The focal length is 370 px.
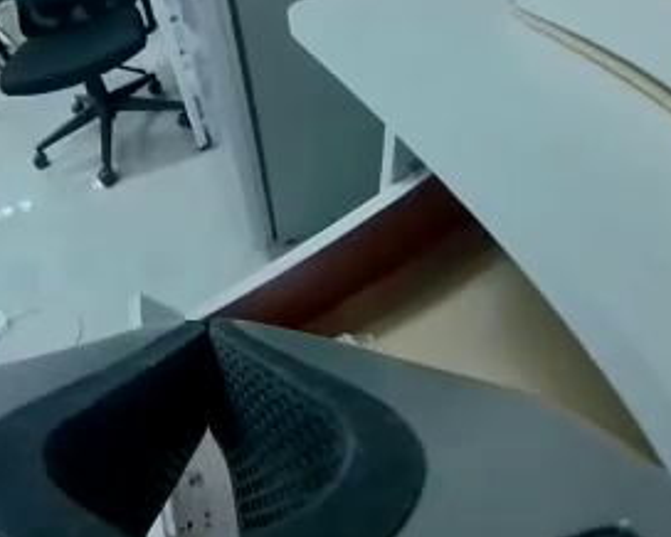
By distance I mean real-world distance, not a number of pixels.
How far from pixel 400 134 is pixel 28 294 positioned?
1162mm

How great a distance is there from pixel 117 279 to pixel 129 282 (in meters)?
0.042

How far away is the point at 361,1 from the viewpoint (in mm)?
173

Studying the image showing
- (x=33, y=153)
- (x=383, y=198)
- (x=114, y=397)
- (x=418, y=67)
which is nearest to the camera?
(x=114, y=397)

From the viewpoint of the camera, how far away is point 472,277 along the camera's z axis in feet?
1.106

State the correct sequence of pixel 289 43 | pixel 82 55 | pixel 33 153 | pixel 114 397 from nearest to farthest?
pixel 114 397 → pixel 289 43 → pixel 82 55 → pixel 33 153

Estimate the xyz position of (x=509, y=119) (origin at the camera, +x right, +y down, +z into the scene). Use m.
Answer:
(0.060, -0.045, 0.119)

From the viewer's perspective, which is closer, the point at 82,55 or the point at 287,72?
the point at 287,72

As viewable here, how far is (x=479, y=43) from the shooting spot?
145mm

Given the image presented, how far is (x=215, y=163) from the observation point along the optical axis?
1.148 meters

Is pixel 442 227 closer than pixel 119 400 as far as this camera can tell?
No

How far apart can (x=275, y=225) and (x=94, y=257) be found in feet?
1.812

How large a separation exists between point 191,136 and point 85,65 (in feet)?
1.581

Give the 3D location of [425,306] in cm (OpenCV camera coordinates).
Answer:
(7.7, 3.4, 34.4)

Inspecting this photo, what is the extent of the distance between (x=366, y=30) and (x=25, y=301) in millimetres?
1145

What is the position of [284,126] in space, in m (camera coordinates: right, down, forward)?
(-0.087, -0.261, 0.666)

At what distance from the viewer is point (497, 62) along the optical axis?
0.445 ft

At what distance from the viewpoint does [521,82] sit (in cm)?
12.8

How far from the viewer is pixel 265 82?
568mm

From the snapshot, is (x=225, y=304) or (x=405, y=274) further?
(x=405, y=274)

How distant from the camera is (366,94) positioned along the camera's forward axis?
131mm

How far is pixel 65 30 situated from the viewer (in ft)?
3.019

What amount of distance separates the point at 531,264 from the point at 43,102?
2167mm
